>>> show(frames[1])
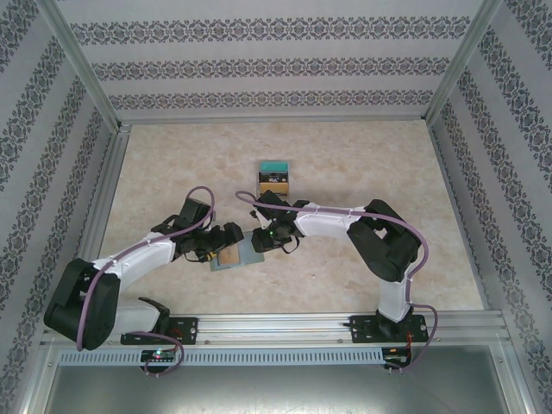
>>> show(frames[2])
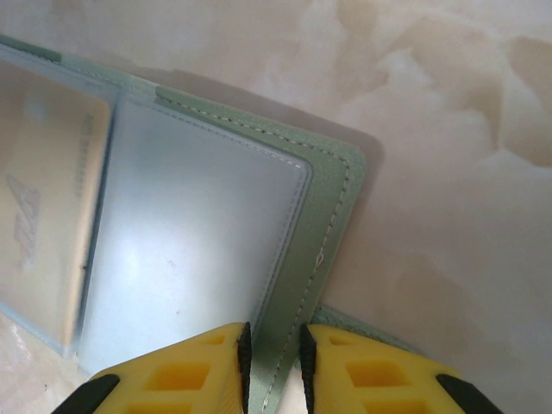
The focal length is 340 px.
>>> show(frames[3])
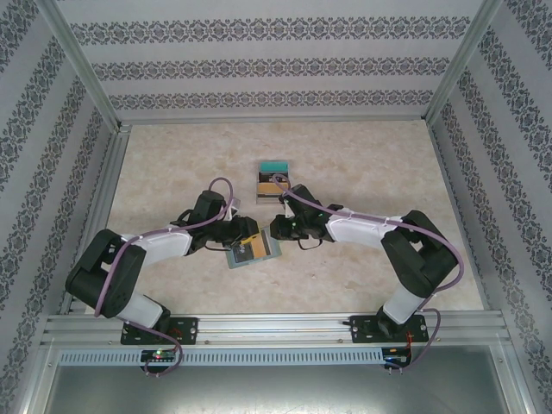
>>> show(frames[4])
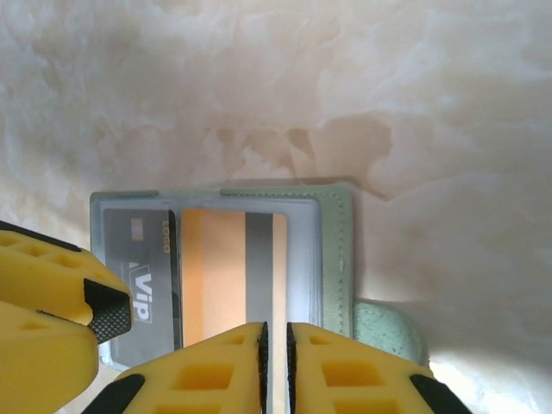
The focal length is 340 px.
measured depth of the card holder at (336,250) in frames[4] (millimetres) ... 125
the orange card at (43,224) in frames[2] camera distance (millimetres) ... 114
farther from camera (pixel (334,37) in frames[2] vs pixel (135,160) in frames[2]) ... pixel (135,160) in frames[2]
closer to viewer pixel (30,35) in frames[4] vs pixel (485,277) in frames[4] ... pixel (485,277) in frames[4]
